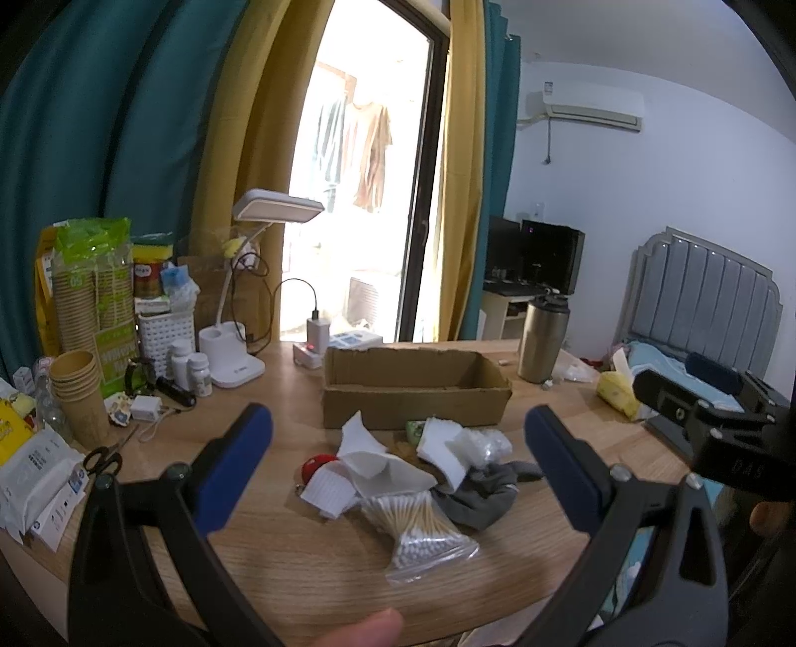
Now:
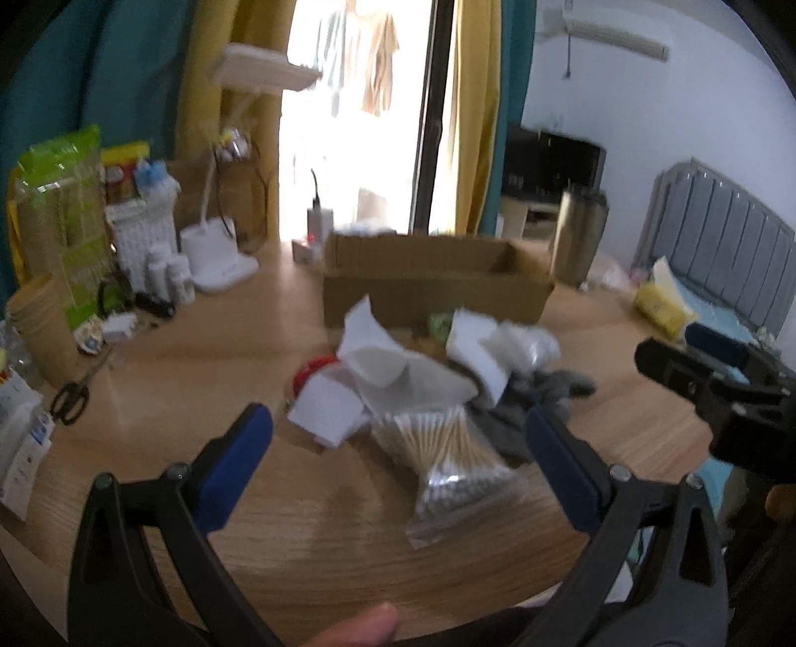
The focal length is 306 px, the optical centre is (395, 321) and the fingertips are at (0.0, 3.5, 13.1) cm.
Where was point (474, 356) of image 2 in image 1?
[439, 455]
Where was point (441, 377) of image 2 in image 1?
[412, 472]
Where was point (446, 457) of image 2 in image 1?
[414, 525]
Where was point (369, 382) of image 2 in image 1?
[360, 475]
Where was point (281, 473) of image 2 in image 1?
[293, 535]
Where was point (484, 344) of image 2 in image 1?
[448, 445]
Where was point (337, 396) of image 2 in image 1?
[336, 483]
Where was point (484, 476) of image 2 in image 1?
[442, 538]
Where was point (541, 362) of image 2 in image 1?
[493, 458]
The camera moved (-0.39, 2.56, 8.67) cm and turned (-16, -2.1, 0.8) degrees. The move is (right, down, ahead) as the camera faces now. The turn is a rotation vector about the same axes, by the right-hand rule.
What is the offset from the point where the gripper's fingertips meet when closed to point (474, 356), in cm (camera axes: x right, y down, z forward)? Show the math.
Same point in image 1: (439, 455)
Lens distortion: too large to triangulate
Depth ≈ 23.2 cm
Right of the camera ≈ 6.2 cm
Down from the camera ≈ 2.7 cm
From the fingertips = (right, down, depth) - fingertips = (6.2, 2.7, 23.2) - (0.0, 3.5, 13.1) = (6.2, -0.8, 10.1) cm
Would the fingertips close on that exact spot? no
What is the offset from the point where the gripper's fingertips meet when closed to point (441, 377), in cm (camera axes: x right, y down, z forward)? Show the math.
Same point in image 1: (412, 472)
Lens distortion: small
With the camera's turn undone = (412, 472) rotated by (16, 2.1, -0.8) degrees = (423, 376)
Parallax in x = 423 - 441 = -18 px
Pixels from centre = 423 - 395 = 28 px
Depth = (focal length · move right - pixels from centre · move ahead) / parallax = (306 · (-0.39) - 28 · 8.67) / (-18) = (-119.34 - 242.76) / (-18) = -362.1 / (-18) = 20.1 cm
Right of the camera = (x - centre x) · depth / focal length = (441 - 395) · 20.1 / 306 = 3.0 cm
Down from the camera = (y - centre y) · depth / focal length = (377 - 321) · 20.1 / 306 = 3.7 cm
From the fingertips = (right, down, depth) - fingertips = (3.0, 3.7, 20.1) - (0.0, 3.5, 13.1) = (3.0, 0.2, 7.0) cm
Would the fingertips close on that exact spot? no
